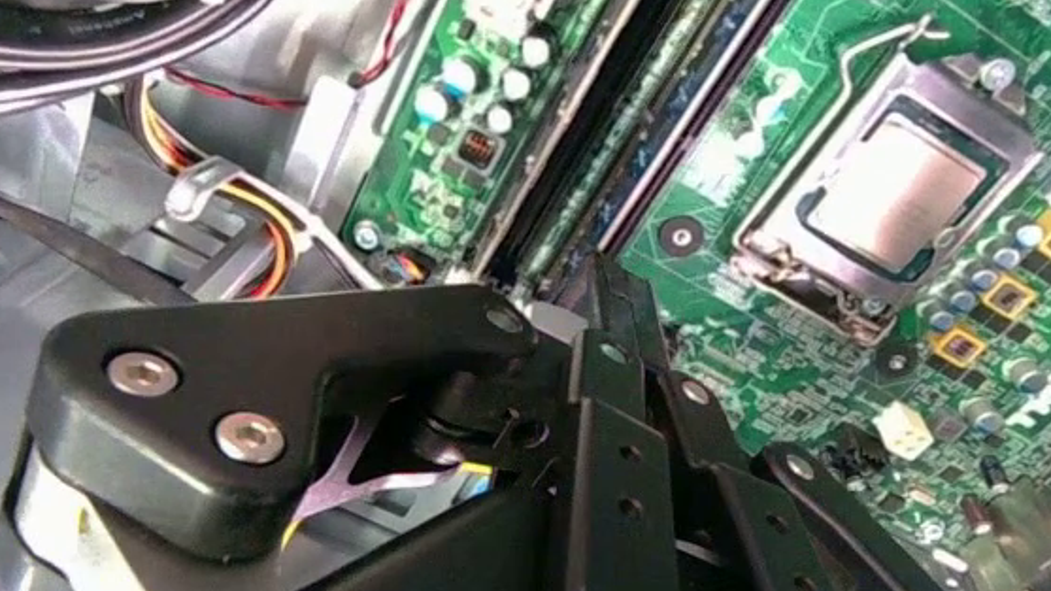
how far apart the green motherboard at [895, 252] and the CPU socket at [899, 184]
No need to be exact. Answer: About 2 centimeters
